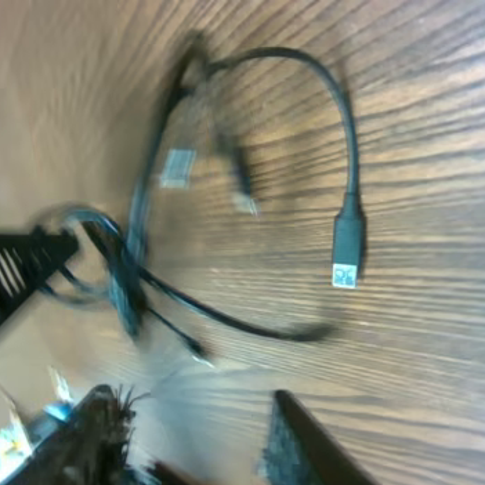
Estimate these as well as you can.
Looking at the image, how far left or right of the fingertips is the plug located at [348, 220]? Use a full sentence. To line the gripper up with the plug located at [348, 220], it needs to move 73 millimetres right.
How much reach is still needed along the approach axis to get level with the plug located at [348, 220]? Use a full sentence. The approach-axis offset between the TCP and the plug located at [348, 220] is 141 millimetres.
